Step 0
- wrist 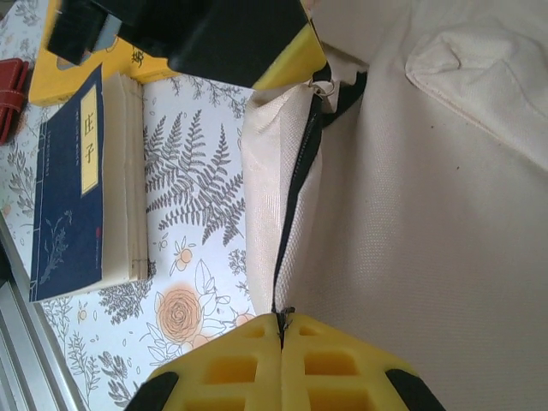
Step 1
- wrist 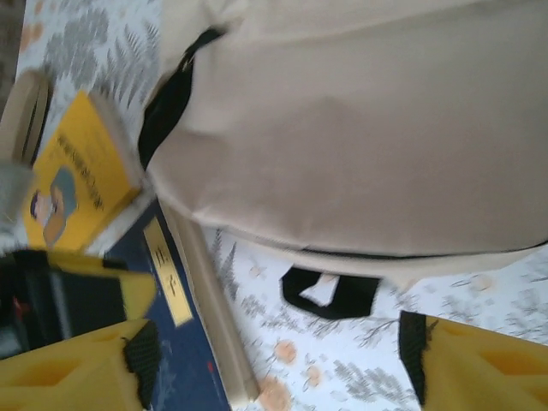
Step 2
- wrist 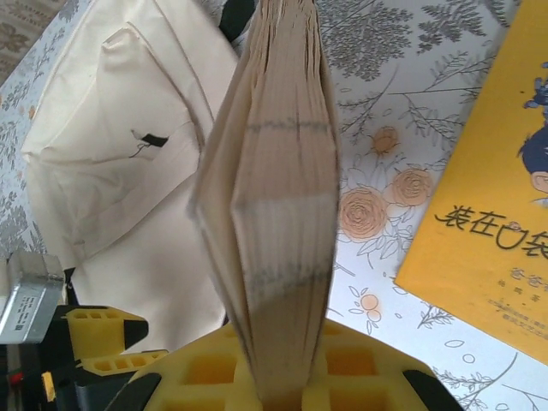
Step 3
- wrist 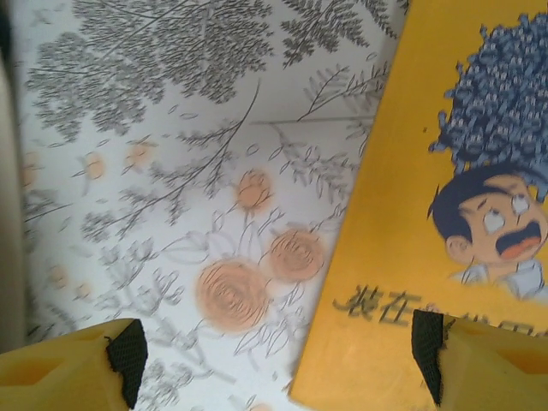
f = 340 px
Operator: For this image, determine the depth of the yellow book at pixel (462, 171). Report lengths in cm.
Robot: 13.8 centimeters.
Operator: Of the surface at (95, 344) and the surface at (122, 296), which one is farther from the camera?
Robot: The surface at (122, 296).
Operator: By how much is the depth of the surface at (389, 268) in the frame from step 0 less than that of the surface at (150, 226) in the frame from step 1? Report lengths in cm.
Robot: 15.1 centimeters.
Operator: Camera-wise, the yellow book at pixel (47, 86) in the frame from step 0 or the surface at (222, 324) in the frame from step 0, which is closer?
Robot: The surface at (222, 324) in the frame from step 0.
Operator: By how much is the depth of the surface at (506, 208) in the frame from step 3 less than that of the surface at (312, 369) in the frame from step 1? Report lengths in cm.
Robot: 11.0 centimeters.
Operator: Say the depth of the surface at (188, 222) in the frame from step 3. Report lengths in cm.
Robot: 17.8 centimeters.
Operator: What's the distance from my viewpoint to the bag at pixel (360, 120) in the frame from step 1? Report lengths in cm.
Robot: 21.6 centimeters.
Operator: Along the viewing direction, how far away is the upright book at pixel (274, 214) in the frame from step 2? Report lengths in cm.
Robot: 5.3 centimeters.
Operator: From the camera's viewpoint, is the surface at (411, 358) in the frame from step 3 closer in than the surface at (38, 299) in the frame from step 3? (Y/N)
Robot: Y.
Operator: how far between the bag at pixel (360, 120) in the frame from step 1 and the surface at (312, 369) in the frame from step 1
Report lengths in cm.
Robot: 18.0 centimeters.
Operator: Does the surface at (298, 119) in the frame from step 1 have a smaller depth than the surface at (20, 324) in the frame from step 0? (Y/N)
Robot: Y.
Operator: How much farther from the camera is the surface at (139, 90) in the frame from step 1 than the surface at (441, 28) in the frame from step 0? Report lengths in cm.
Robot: 17.3 centimeters.
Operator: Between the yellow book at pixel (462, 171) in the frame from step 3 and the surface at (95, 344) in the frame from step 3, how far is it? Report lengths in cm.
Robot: 14.1 centimeters.
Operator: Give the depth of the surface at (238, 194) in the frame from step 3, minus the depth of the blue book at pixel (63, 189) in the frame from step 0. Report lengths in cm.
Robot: -13.0 centimeters.
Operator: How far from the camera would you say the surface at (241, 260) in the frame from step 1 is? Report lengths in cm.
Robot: 28.3 centimeters.
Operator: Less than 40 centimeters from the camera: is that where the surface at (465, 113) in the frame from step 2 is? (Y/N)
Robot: Y.
